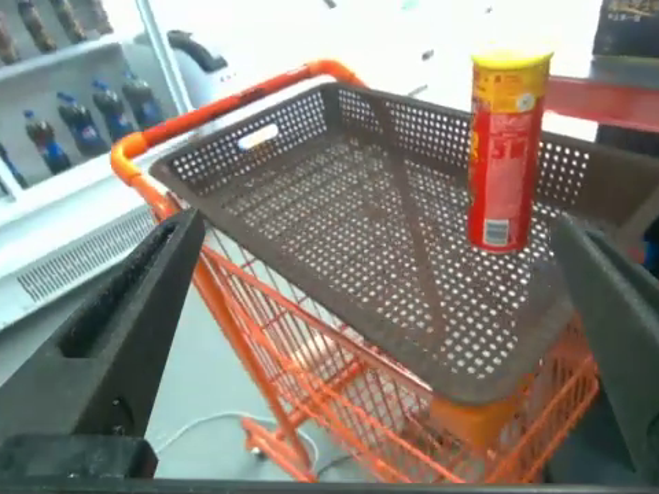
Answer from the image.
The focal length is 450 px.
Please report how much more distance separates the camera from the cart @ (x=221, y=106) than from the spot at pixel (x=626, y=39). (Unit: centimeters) 16.4 cm.
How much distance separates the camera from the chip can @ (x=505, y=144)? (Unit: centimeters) 40.2 cm.
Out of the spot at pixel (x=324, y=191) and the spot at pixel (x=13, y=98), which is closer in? The spot at pixel (x=324, y=191).
